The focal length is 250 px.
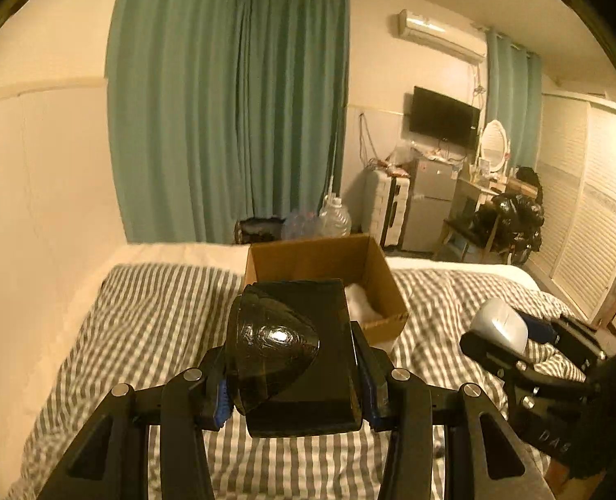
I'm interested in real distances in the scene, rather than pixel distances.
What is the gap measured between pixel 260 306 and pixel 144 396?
2.26 inches

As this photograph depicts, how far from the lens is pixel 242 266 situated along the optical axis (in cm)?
64.8

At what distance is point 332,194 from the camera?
2.29 m

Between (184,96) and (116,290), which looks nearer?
(116,290)

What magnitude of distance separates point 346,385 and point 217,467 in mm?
281

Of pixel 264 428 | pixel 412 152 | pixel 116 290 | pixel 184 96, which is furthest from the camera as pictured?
pixel 412 152

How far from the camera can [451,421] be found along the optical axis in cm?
6.0

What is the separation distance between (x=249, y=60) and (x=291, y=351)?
2.41m

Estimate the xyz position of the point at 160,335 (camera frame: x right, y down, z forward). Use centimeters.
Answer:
(-24.3, 14.0, 34.8)

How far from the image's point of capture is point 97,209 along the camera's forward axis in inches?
20.86

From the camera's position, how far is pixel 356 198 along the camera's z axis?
2.30 m

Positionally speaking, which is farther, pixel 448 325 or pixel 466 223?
pixel 466 223

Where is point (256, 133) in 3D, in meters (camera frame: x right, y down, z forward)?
(-0.450, -1.052, 2.062)

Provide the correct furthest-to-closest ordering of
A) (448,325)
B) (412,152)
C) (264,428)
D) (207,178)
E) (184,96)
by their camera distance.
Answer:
1. (412,152)
2. (207,178)
3. (184,96)
4. (448,325)
5. (264,428)

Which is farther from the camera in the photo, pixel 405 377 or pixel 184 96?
pixel 184 96

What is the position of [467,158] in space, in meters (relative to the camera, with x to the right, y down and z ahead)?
(1.558, -0.904, 1.983)

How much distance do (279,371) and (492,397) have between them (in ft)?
1.33

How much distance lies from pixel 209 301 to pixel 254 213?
2033mm

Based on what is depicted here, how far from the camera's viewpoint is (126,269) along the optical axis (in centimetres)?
49.8

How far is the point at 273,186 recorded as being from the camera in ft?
7.63

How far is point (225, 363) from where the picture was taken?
0.08 meters

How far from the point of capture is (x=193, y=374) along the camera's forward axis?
0.07 meters

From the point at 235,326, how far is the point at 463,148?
2633mm
